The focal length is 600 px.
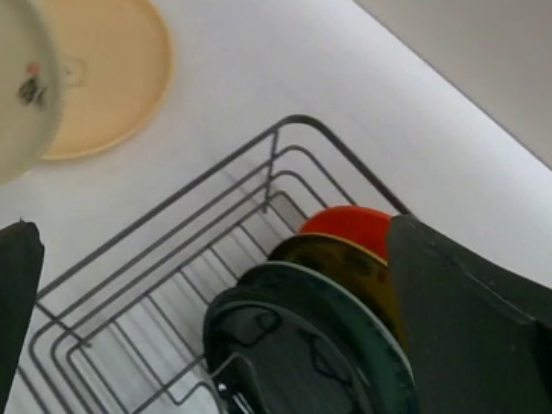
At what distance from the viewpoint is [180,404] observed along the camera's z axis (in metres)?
0.445

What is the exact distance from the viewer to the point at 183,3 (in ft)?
1.882

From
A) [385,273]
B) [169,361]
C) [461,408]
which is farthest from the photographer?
[169,361]

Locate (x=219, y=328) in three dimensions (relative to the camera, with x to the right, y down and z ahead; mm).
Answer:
(-38, 80, 408)

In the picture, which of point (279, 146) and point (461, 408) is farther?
point (279, 146)

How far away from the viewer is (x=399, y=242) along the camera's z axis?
5.56 inches

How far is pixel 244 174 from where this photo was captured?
1.708 ft

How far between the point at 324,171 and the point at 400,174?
0.071 m

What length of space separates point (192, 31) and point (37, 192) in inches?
8.36

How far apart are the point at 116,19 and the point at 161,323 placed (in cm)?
28.5

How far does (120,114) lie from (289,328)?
0.255 meters

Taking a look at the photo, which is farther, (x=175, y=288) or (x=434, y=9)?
(x=434, y=9)

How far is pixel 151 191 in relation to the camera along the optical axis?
0.499 metres

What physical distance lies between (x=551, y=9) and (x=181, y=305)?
0.368 meters

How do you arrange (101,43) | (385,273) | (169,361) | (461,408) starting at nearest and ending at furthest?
(461,408)
(385,273)
(169,361)
(101,43)

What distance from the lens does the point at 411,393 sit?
1.147 ft

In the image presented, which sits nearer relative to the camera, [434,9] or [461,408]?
[461,408]

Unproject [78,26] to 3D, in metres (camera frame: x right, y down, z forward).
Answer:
(-0.185, -0.168, 0.536)

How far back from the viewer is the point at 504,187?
56.1 cm

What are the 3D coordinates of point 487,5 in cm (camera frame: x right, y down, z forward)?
(17.7, -17.0, 50.4)

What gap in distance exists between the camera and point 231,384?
0.421 m

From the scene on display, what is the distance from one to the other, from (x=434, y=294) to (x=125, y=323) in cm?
37.7

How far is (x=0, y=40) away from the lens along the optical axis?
298mm
